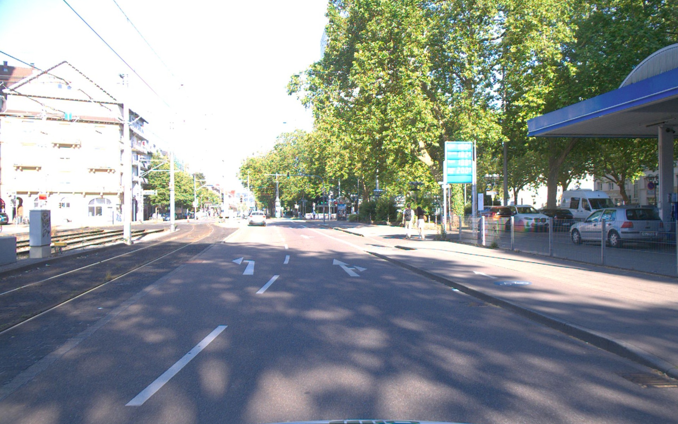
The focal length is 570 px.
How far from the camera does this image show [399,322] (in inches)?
303

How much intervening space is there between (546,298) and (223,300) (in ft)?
17.1

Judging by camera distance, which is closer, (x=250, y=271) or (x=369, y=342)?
(x=369, y=342)

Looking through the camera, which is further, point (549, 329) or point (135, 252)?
point (135, 252)

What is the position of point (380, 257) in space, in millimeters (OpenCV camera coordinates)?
(1155, 1480, 18260)

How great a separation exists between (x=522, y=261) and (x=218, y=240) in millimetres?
14191

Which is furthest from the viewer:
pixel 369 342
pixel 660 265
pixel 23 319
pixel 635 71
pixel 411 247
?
pixel 411 247

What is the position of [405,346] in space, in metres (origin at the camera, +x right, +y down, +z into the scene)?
(0.68, 1.47, 6.37)

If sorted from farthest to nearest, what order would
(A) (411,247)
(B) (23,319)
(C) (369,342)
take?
1. (A) (411,247)
2. (B) (23,319)
3. (C) (369,342)

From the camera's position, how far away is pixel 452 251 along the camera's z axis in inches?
705

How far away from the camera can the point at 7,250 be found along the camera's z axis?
14004 millimetres

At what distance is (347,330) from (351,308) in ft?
5.21

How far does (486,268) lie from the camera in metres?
13.4

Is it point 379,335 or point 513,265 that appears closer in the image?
point 379,335

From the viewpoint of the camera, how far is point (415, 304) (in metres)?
9.33

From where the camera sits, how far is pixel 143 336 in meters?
6.52

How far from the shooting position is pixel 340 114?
4172 centimetres

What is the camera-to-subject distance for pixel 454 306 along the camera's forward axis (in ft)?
29.8

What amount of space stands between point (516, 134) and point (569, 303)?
1396 inches

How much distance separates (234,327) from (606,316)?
4.90m

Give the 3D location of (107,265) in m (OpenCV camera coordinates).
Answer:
(-6.04, 1.37, 14.52)

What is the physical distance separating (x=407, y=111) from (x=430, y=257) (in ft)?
72.7

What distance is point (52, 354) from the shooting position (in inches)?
225
